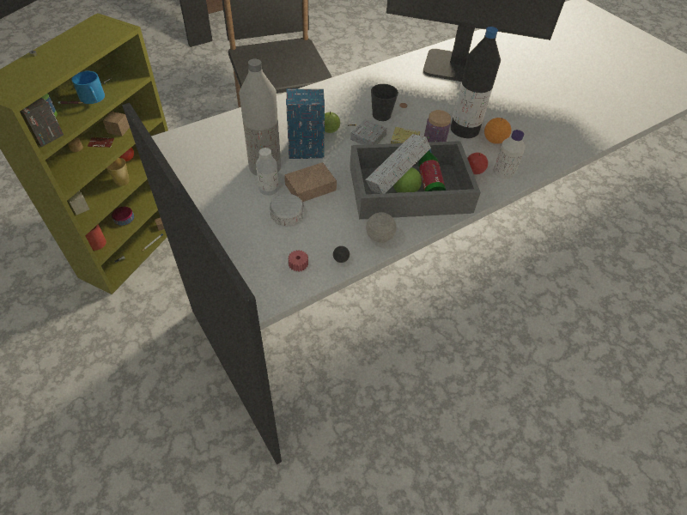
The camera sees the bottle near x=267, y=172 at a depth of 4.2 ft.
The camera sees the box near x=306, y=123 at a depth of 4.5 ft.
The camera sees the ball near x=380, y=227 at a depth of 4.0 ft.
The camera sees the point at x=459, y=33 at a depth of 5.6 ft.
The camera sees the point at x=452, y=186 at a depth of 4.6 ft.
